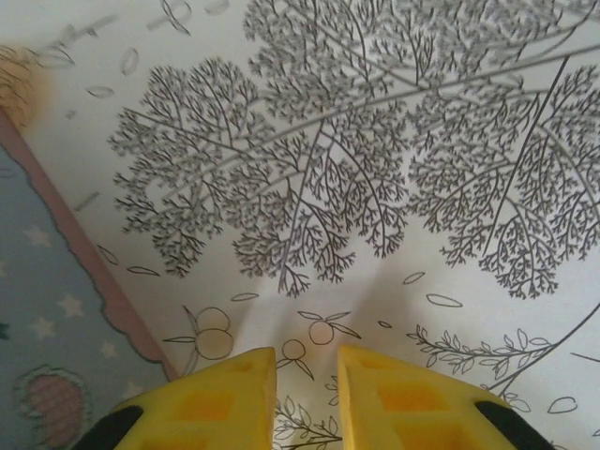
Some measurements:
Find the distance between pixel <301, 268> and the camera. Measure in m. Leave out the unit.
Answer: 0.10
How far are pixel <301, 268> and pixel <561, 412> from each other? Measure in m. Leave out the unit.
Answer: 0.08
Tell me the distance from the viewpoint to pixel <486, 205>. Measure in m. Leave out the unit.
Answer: 0.09
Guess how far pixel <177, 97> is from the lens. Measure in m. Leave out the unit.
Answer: 0.10
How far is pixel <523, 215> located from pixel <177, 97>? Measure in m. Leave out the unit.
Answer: 0.10
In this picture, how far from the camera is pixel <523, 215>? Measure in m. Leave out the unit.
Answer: 0.09
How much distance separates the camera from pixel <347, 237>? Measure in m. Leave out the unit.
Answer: 0.10
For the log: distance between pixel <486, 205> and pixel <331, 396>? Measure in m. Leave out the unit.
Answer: 0.06
